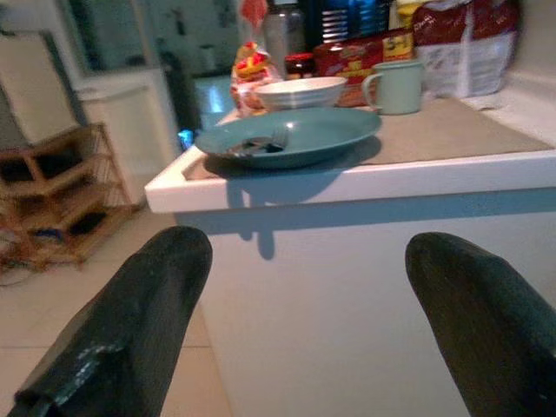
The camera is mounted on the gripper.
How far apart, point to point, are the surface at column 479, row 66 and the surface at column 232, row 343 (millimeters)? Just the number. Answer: 578
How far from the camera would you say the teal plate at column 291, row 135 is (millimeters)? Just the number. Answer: 469
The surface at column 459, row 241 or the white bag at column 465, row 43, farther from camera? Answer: white bag at column 465, row 43
